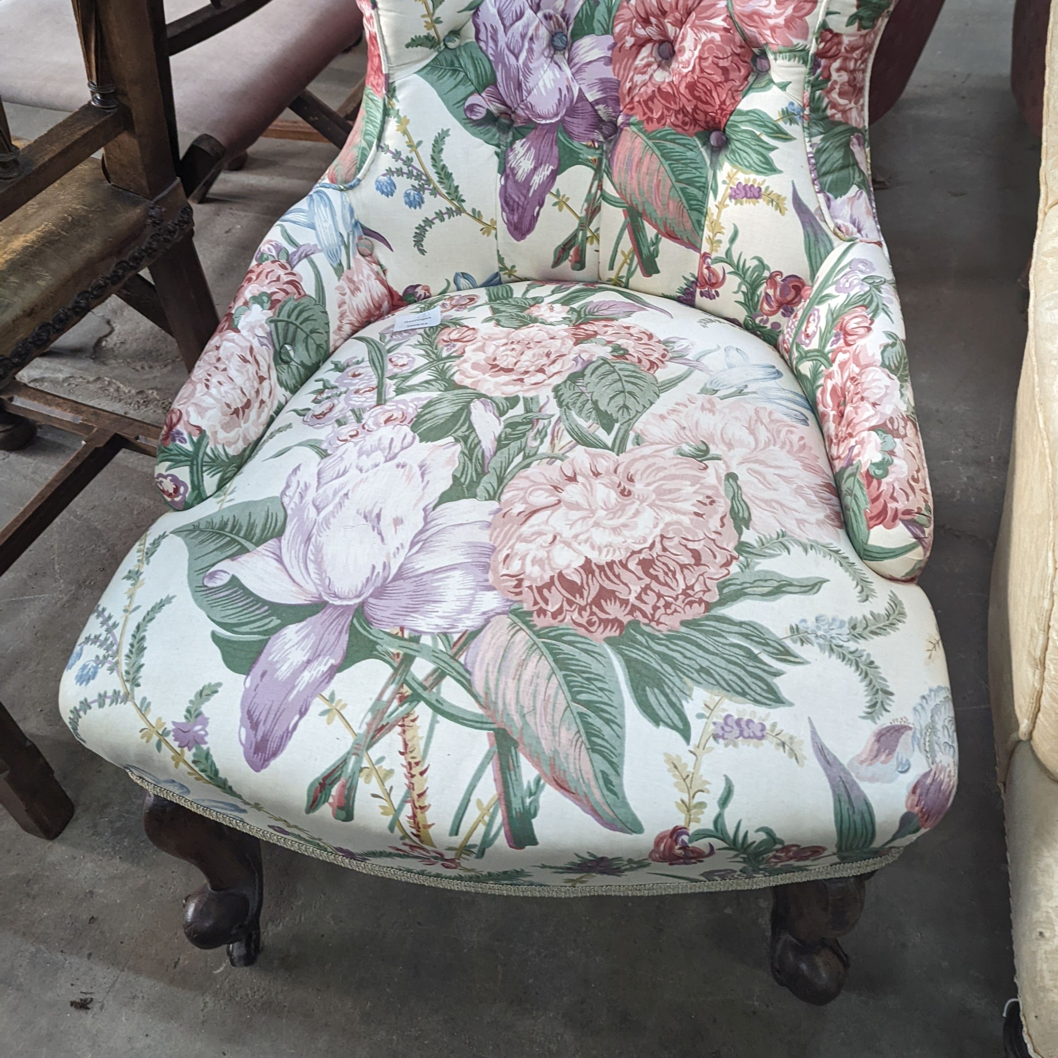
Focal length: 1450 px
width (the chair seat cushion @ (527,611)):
21 inches
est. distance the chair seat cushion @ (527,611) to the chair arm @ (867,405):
11 inches
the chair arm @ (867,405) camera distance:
40 inches
